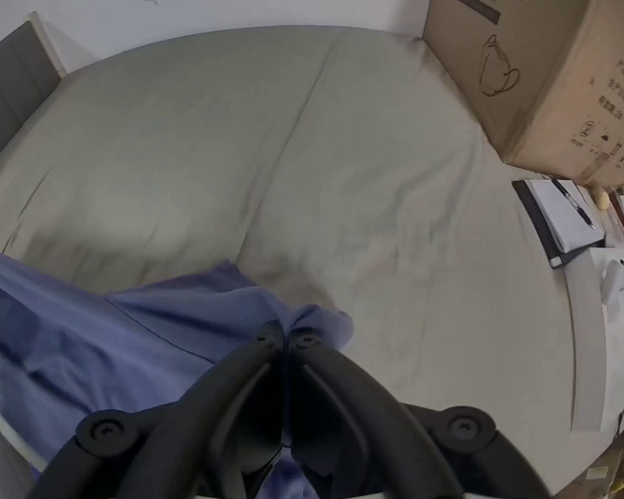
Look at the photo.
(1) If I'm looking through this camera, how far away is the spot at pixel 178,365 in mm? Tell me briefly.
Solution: Maybe 219mm.
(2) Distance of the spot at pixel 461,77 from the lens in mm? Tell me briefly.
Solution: About 458mm.
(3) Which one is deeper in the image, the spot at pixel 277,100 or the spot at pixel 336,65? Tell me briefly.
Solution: I think the spot at pixel 336,65.
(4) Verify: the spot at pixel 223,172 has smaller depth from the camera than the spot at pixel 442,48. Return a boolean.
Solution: True
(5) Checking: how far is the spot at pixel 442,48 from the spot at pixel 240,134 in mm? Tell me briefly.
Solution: Roughly 628mm in a straight line.
